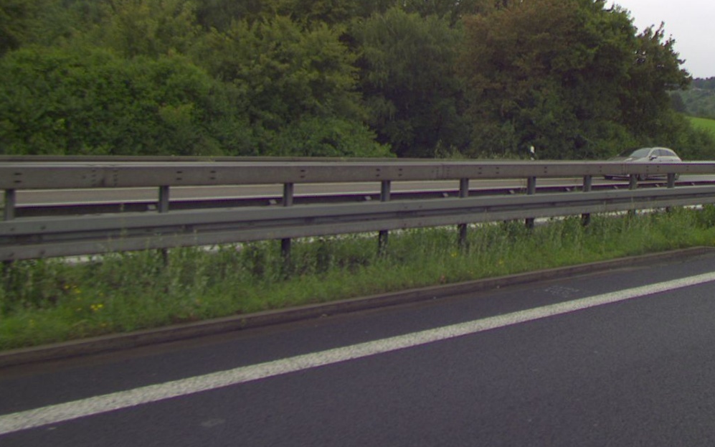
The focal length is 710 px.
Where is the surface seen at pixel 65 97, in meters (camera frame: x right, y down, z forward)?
(-8.75, -3.69, 22.15)

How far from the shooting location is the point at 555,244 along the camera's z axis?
939 centimetres

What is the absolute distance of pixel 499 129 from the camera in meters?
34.7

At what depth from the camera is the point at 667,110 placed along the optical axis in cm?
4146

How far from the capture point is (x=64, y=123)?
22.3 meters

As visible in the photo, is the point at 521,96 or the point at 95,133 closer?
the point at 95,133

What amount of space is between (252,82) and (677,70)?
26.5 metres

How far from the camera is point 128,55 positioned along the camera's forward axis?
26931 mm

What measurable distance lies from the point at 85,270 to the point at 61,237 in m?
0.69

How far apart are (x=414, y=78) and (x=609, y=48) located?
1390 cm

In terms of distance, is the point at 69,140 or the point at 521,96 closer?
the point at 69,140

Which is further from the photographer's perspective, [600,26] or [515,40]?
[515,40]

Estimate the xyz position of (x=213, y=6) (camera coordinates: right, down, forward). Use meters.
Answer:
(-9.61, -13.99, 47.77)

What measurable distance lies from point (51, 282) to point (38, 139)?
16.2 m

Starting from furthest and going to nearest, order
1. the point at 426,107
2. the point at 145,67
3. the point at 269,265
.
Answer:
the point at 426,107 > the point at 145,67 > the point at 269,265

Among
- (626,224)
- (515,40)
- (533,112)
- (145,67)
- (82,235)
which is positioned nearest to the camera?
(82,235)

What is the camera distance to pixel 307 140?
26.5m

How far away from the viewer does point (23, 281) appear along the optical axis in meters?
6.27

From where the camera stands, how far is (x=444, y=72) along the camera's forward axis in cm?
4426

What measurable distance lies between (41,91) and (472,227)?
1700cm

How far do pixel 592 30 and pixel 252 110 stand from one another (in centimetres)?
1870

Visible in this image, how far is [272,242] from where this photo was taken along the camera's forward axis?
7.05m

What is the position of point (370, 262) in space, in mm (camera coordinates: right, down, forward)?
(160, 408, 7930)
